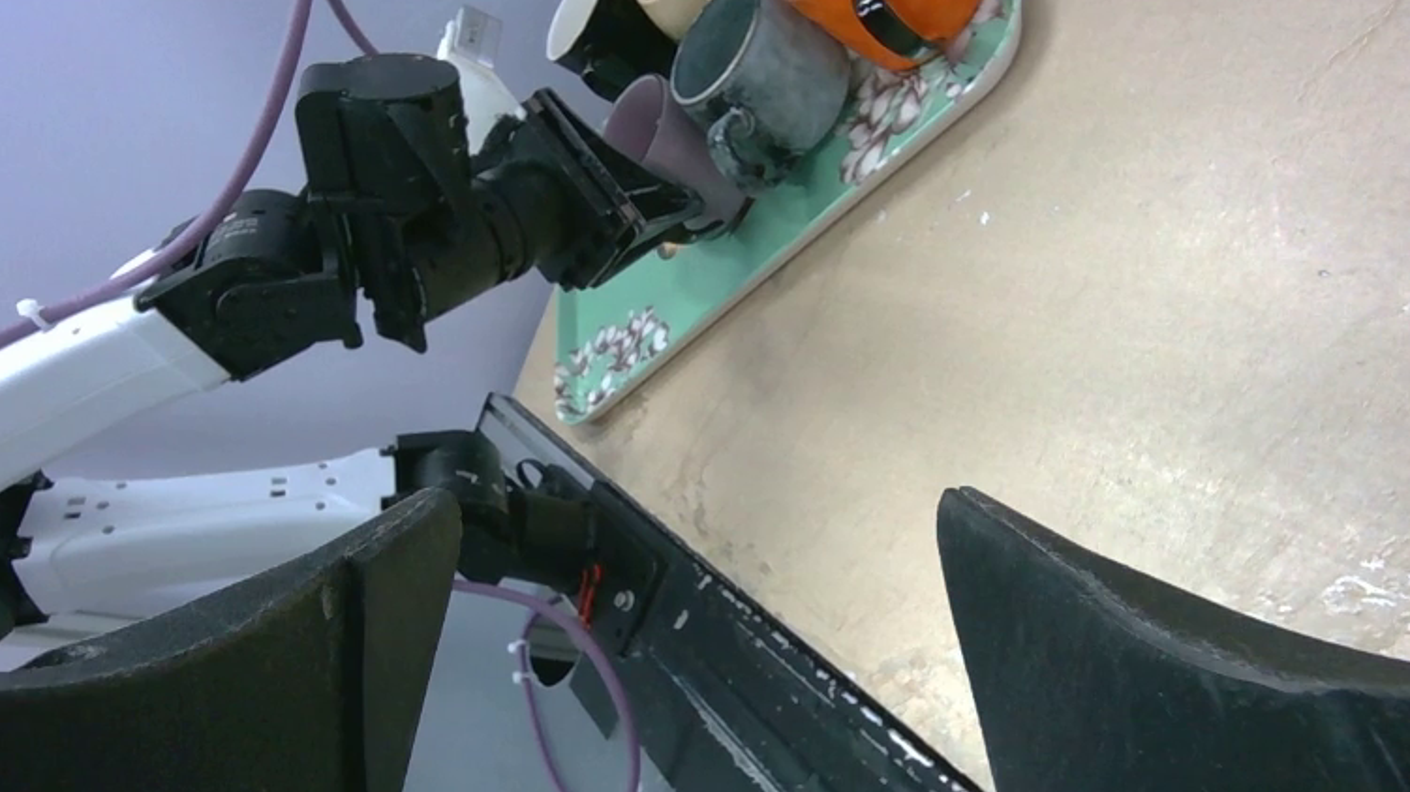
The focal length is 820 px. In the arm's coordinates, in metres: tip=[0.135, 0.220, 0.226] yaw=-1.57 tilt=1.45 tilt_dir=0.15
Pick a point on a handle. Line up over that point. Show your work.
Handle: at (887, 27)
Spot straight below the gripper: (1211, 655)
Error right in the image ≈ -0.037 m
Error up in the image ≈ 0.296 m
Image right, in the arm's axes = (cos(yaw), sin(yaw)) = (cos(-1.57), sin(-1.57)) = (0.001, -1.000)
Image up, in the arm's axes = (-sin(yaw), cos(yaw)) = (1.000, 0.001)
Move = error right × image right + error up × image up = -0.037 × (0.001, -1.000) + 0.296 × (1.000, 0.001) = (0.296, 0.037) m
Target = tip + move = (0.135, 0.220) + (0.296, 0.037) = (0.431, 0.257) m
Length of the move = √(0.296² + 0.037²) = 0.298 m
Lined up before moving (within 0.02 m)? 0.298 ≥ 0.02, so no
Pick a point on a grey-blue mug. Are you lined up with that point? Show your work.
Grey-blue mug: at (759, 79)
Spot straight below the gripper: (1211, 655)
Error right in the image ≈ -0.116 m
Error up in the image ≈ 0.325 m
Image right, in the arm's axes = (cos(yaw), sin(yaw)) = (cos(-1.57), sin(-1.57)) = (0.001, -1.000)
Image up, in the arm's axes = (-sin(yaw), cos(yaw)) = (1.000, 0.001)
Move = error right × image right + error up × image up = -0.116 × (0.001, -1.000) + 0.325 × (1.000, 0.001) = (0.325, 0.116) m
Target = tip + move = (0.135, 0.220) + (0.325, 0.116) = (0.460, 0.336) m
Length of the move = √(0.325² + 0.116²) = 0.345 m
Lined up (within 0.02 m)? 0.345 ≥ 0.02, so no
